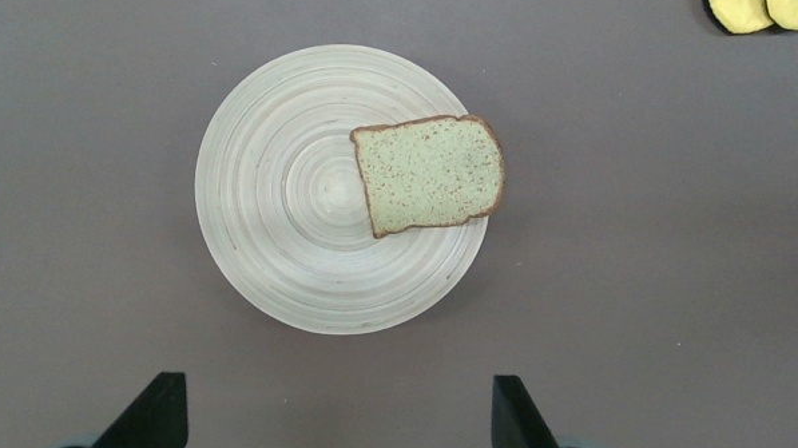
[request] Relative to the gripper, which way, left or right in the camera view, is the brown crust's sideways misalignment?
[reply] right
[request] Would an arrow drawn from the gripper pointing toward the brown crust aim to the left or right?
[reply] right
